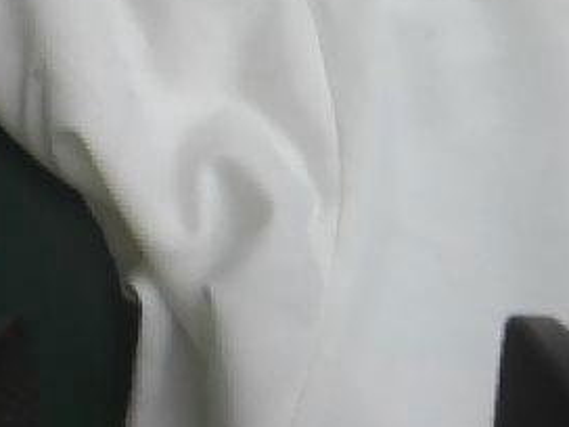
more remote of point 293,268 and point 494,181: point 494,181
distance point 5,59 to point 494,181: 12.0 cm
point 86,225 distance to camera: 24.0 cm
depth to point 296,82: 22.9 cm
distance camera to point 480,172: 25.5 cm
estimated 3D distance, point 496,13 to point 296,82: 6.3 cm
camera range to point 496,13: 25.9 cm
